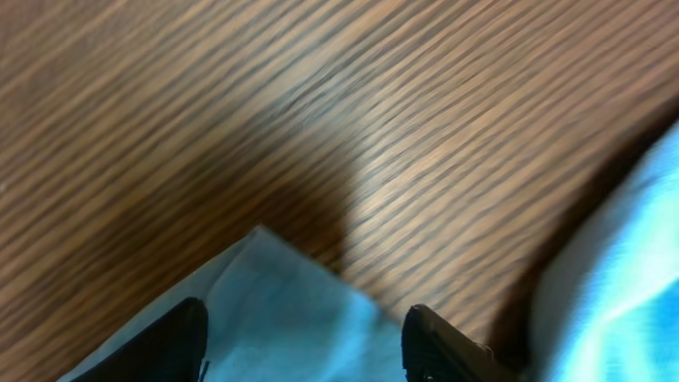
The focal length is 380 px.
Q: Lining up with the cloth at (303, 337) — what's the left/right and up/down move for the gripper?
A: Just 1 mm to the left and 17 mm down.
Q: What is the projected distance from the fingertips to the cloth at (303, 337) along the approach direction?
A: 9 mm from the fingertips.
